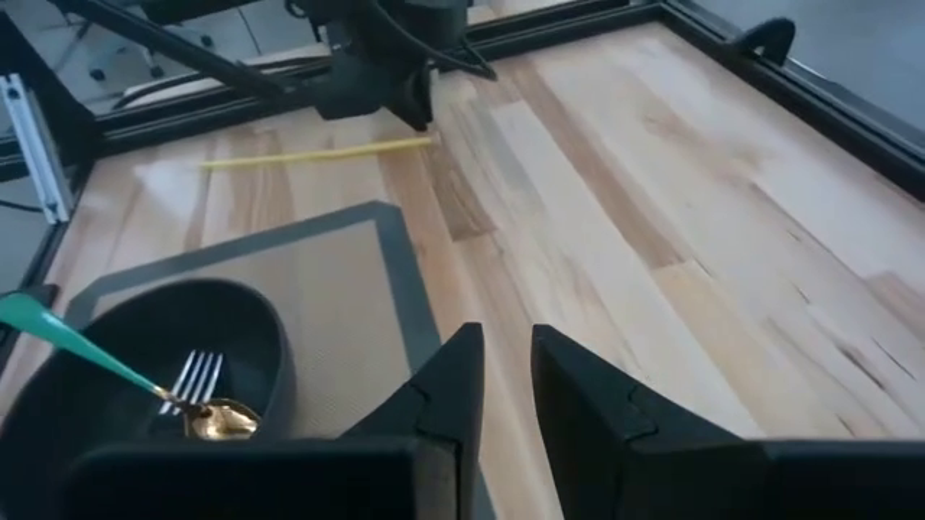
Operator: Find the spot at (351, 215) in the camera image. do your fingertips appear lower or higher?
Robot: lower
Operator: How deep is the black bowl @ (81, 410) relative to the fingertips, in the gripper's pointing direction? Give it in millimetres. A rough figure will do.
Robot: 126 millimetres
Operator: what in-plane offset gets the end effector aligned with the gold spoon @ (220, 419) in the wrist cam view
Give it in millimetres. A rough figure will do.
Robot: left: 157 millimetres / down: 130 millimetres
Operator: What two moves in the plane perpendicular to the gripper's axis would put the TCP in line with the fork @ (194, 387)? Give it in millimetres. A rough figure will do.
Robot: left: 184 millimetres / down: 123 millimetres
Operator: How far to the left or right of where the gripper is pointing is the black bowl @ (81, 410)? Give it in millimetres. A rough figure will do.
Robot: left: 234 millimetres
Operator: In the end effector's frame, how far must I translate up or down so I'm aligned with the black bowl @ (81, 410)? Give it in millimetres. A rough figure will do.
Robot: down: 119 millimetres
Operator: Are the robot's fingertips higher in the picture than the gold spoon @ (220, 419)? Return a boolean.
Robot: true
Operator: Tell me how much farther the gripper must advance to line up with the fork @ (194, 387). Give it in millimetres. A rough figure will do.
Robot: 155 millimetres
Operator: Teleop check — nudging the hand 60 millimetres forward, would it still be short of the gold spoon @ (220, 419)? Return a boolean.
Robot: true
